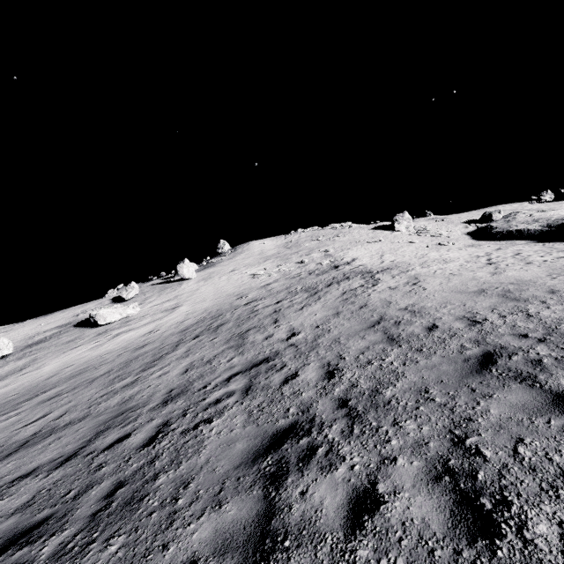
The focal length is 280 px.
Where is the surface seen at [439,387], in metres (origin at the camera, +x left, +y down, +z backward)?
(-2.73, 1.83, -4.89)

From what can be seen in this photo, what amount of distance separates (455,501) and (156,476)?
4383mm

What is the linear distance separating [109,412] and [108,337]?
13.2 m

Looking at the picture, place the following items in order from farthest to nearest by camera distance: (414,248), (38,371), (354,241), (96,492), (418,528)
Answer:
(354,241)
(414,248)
(38,371)
(96,492)
(418,528)

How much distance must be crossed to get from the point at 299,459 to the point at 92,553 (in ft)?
8.95

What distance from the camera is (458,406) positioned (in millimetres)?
4215

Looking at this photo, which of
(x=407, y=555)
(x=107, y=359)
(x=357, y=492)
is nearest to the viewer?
(x=407, y=555)

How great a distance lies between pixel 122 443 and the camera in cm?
621

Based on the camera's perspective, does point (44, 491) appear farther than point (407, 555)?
Yes

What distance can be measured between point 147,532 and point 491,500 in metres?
3.89

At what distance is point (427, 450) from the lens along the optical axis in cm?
353

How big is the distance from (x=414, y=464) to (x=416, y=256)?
83.8 ft

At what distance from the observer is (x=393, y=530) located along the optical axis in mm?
2672

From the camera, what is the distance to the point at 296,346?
9.33 metres

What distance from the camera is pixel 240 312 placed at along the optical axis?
16.7 metres

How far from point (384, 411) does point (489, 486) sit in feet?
6.13

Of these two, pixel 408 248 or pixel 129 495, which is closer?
pixel 129 495

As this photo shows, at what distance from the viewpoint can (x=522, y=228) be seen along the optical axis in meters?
31.6

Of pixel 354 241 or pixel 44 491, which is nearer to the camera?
pixel 44 491

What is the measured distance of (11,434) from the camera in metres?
9.14

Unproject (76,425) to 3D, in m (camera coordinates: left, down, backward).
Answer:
(6.05, 4.21, -8.29)

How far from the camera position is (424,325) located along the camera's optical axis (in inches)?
317

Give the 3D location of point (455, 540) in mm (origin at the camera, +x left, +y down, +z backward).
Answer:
(-1492, 2228, -2430)
